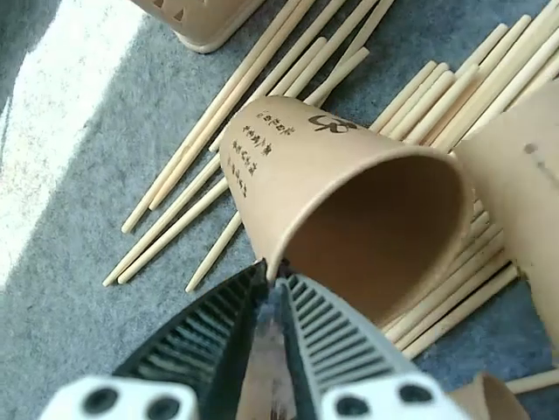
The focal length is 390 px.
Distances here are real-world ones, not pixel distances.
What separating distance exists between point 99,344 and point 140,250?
0.073 metres

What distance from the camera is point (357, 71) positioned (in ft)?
0.643

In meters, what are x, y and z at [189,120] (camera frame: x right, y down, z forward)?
(-0.052, -0.052, 0.231)

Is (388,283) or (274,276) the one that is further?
(388,283)

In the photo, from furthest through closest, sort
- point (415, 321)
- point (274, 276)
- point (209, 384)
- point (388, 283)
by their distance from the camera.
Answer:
point (415, 321)
point (388, 283)
point (274, 276)
point (209, 384)

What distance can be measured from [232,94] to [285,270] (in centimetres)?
12.5

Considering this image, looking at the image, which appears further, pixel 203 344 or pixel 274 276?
pixel 274 276

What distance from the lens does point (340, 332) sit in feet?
0.314

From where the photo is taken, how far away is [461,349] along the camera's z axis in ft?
0.597

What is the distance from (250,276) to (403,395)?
0.061m

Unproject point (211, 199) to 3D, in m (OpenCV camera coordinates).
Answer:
(-0.038, -0.005, 0.222)

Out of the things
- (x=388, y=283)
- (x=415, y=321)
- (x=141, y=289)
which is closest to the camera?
(x=388, y=283)

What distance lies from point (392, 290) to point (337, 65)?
112 mm

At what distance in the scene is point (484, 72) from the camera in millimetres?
173

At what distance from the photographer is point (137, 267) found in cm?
24.0

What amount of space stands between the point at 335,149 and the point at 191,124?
133 millimetres

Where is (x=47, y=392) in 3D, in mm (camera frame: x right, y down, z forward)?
(-161, 128, 274)

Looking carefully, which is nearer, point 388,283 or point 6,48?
point 388,283

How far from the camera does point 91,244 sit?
0.258 m

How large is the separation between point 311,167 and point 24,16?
0.274m

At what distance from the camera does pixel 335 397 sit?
0.074 meters

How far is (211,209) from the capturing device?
22.6cm

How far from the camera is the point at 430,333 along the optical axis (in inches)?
7.27
